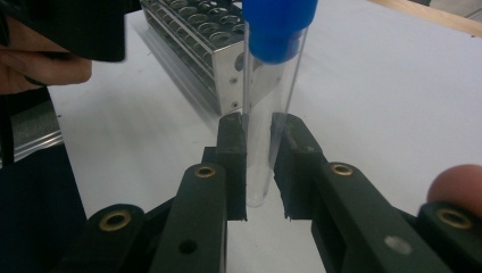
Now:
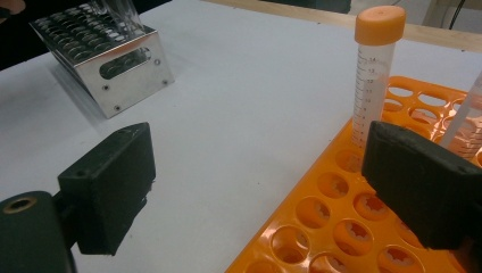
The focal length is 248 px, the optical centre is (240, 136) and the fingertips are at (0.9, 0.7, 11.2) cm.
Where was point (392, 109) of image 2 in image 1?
out of view
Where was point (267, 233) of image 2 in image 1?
out of view
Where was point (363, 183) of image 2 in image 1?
out of view
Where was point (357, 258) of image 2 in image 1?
out of view
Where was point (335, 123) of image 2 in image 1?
out of view
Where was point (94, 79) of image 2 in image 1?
[227, 69]
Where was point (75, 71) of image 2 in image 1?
[204, 53]
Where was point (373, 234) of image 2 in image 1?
out of view
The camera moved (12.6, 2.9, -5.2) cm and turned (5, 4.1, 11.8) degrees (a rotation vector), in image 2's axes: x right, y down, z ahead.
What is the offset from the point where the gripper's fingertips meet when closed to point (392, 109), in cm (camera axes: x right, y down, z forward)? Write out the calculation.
Match in image 1: out of view, so can't triangulate
Depth ≈ 18.6 cm
Right of the camera = (x − centre x) × depth / focal length = (392 − 240) × 18.6 / 248 = 11.4 cm
Down from the camera = (y − centre y) × depth / focal length = (109 − 136) × 18.6 / 248 = -2.0 cm
Offset = (right, down, depth) − fingertips = (11.4, -2.0, 18.6) − (0.9, 0.7, 11.2) = (10.5, -2.7, 7.4) cm
Between the fingers? no
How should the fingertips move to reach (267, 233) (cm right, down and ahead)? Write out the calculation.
Match in image 1: out of view, so can't triangulate
Depth ≈ 13.2 cm
Right of the camera = (x − centre x) × depth / focal length = (267 − 240) × 13.2 / 248 = 1.4 cm
Down from the camera = (y − centre y) × depth / focal length = (233 − 136) × 13.2 / 248 = 5.2 cm
Offset = (right, down, depth) − fingertips = (1.4, 5.2, 13.2) − (0.9, 0.7, 11.2) = (0.5, 4.5, 2.0) cm
Between the fingers? no
